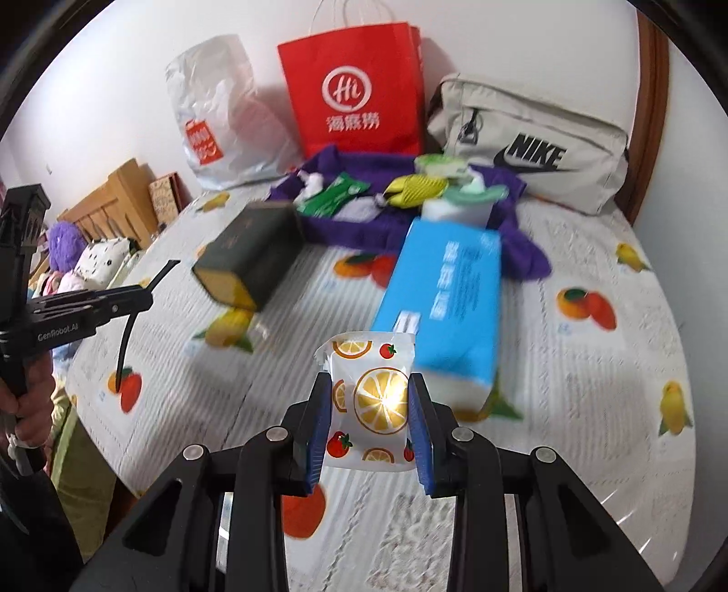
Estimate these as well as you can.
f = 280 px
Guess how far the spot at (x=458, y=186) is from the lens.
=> About 29.3 cm.
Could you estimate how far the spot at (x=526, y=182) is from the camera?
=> About 35.5 cm.
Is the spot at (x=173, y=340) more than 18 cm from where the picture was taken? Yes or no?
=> Yes.
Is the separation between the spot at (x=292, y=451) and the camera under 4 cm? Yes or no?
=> No.
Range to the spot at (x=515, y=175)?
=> About 34.4 cm.
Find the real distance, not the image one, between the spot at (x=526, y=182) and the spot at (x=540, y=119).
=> About 11.1 cm.
